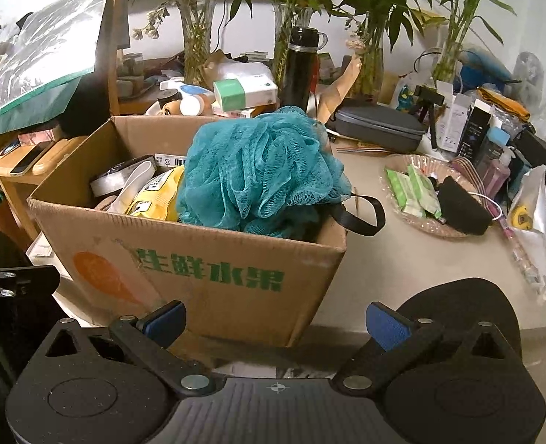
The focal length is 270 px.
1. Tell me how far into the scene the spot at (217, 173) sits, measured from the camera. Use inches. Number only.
6.7
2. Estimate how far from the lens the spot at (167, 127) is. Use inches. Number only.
11.1
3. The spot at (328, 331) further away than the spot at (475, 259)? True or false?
false
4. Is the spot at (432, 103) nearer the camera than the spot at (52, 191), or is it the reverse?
spot at (52, 191)
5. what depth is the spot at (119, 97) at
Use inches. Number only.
35.1
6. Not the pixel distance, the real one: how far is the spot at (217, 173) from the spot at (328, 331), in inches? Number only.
8.6
